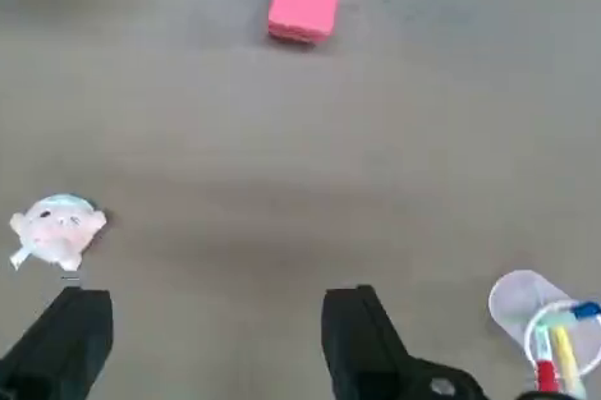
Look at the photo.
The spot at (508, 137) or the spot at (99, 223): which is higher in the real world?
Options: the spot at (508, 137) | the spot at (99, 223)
the spot at (99, 223)
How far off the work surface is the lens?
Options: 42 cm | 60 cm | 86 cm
60 cm
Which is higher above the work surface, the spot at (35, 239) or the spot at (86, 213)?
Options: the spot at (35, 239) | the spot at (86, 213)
the spot at (35, 239)
